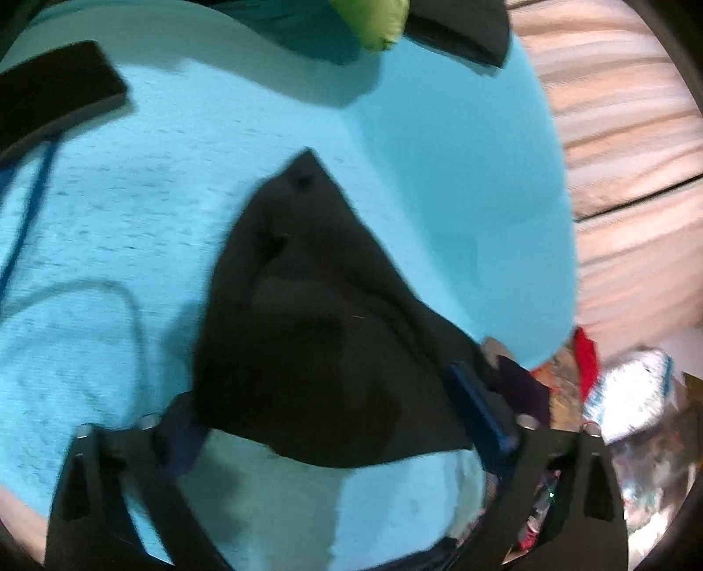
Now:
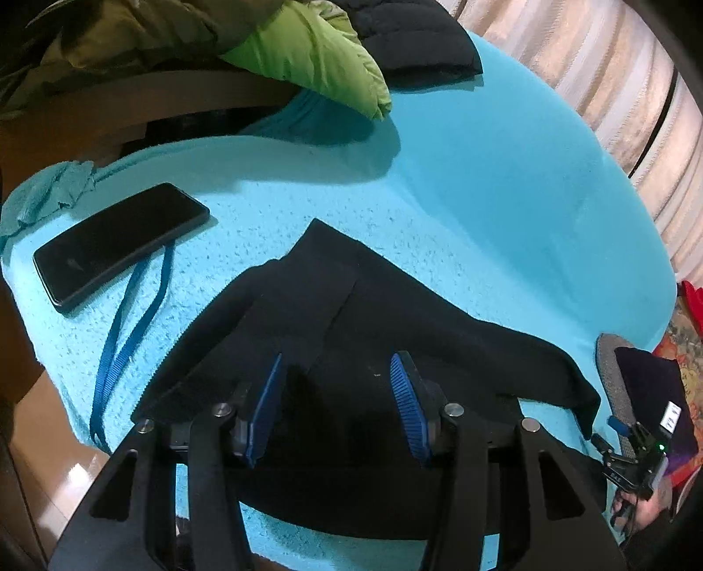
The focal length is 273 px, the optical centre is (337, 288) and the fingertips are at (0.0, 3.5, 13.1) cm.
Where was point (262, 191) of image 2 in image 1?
[208, 81]
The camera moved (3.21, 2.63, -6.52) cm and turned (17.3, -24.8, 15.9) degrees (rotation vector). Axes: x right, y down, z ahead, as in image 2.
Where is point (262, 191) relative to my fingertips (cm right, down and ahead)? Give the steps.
In image 1: (208, 81)
Lens distortion: too large to triangulate
Depth by eye: about 29.6 cm
Right of the camera: about -8.7 cm
Down from the camera: about -11.3 cm
Offset = (right, down, depth) - fingertips = (-8.7, -11.3, 29.6) - (0.0, 3.5, 13.1) = (-8.7, -14.8, 16.5) cm
Is that point where the fingertips would close? no
